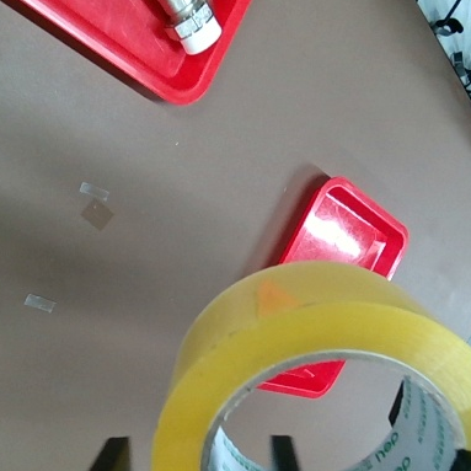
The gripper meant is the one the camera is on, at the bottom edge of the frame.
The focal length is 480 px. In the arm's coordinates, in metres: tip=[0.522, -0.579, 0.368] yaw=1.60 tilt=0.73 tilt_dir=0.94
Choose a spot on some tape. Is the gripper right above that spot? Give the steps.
Tape: at (203, 386)
Going straight down, the gripper lands at: (180, 436)
Offset right in the picture: about 0.011 m
Offset up in the picture: about 0.019 m
Picture right, in the arm's axes = (cos(yaw), sin(yaw)) = (cos(1.60), sin(1.60)) = (-0.029, 1.000)
Picture up, in the arm's axes = (-sin(yaw), cos(yaw)) = (-1.000, -0.029)
Move = offset right * picture right + offset up * picture up = 0.011 * (-0.029, 1.000) + 0.019 * (-1.000, -0.029) = (-0.019, 0.010) m
Target = tip + move = (0.522, -0.579) + (-0.019, 0.010) = (0.503, -0.569) m
Distance to move = sqrt((-0.019)^2 + 0.010^2) = 0.021 m
Lined up (within 0.02 m)? 0.021 >= 0.02, so no
